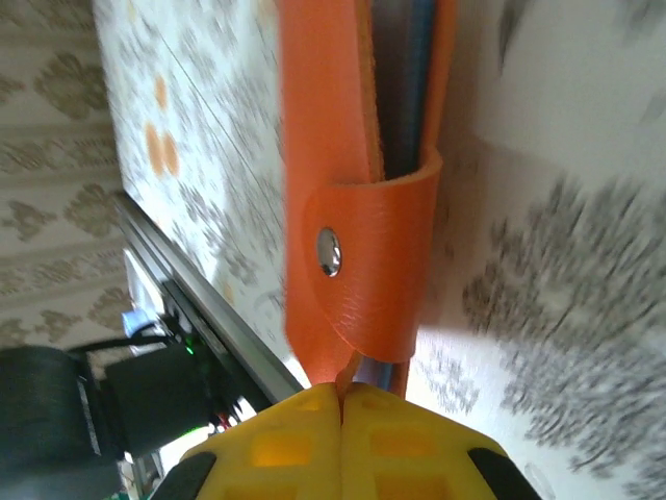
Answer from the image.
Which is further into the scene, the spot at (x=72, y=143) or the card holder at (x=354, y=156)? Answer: That's the spot at (x=72, y=143).
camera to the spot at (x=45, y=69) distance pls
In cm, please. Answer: The camera is 41.4 centimetres from the spot at (x=45, y=69).
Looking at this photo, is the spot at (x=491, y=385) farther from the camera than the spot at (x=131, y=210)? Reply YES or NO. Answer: NO
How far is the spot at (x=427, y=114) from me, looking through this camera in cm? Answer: Approximately 8.2 centimetres.
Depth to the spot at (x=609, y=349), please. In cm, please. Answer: The depth is 7.5 centimetres.
